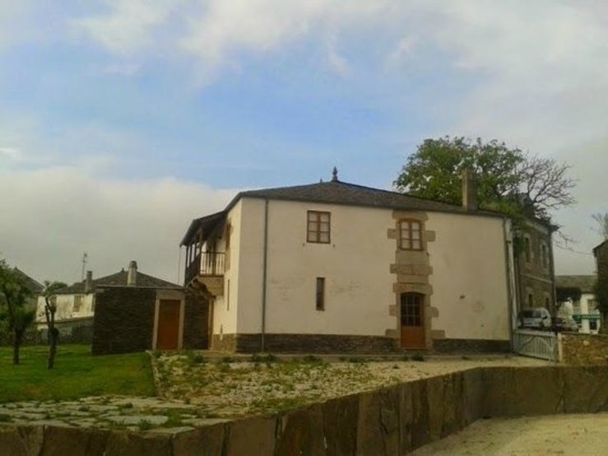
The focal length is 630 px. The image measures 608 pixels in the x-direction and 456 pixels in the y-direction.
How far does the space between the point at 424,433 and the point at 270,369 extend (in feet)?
32.3

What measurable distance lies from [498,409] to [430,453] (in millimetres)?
3347

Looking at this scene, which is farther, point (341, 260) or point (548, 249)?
point (548, 249)

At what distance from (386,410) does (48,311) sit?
1788cm

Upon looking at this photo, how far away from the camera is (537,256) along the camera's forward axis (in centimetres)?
4018

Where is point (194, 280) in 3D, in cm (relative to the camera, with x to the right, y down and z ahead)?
(-487, 233, 2816)

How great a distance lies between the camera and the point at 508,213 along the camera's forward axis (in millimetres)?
31775

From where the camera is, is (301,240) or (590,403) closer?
(590,403)

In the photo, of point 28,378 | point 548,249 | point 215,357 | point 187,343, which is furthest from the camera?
point 548,249

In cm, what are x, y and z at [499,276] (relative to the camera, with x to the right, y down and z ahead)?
(817, 201, 2637)

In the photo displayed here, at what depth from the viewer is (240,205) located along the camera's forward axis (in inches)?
947

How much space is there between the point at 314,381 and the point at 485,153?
25.4 m

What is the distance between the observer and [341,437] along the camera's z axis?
7140 millimetres

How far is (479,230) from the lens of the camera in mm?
26620

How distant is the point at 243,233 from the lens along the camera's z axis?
23705 mm

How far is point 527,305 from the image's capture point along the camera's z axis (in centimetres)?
3749

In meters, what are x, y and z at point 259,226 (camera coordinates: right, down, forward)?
(-1.68, -0.05, 23.89)

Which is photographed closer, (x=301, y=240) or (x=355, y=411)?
(x=355, y=411)

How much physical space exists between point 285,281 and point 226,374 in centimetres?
707

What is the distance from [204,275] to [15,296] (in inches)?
289

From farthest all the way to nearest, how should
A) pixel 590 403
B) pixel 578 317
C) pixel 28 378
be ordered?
pixel 578 317, pixel 28 378, pixel 590 403

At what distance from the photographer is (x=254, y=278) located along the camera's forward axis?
23.5 m

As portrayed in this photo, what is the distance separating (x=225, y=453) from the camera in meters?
5.36
